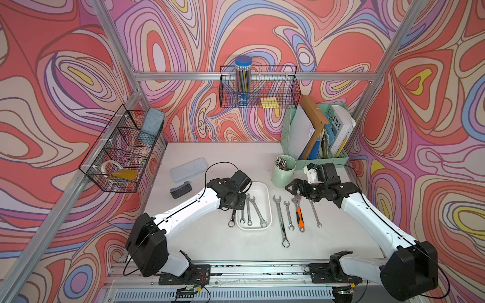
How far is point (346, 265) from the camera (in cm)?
61.9
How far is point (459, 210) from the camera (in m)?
0.58
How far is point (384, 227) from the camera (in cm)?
45.9
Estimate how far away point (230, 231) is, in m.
0.88
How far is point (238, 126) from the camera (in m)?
1.18
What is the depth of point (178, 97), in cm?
101.7
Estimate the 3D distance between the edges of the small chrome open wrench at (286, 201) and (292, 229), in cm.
13.5
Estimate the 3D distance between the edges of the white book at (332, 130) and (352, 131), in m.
0.10
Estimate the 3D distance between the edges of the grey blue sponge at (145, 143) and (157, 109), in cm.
15.7
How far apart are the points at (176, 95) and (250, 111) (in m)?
0.42
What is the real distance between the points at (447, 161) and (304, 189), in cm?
45.8
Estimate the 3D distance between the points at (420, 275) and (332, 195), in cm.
25.4
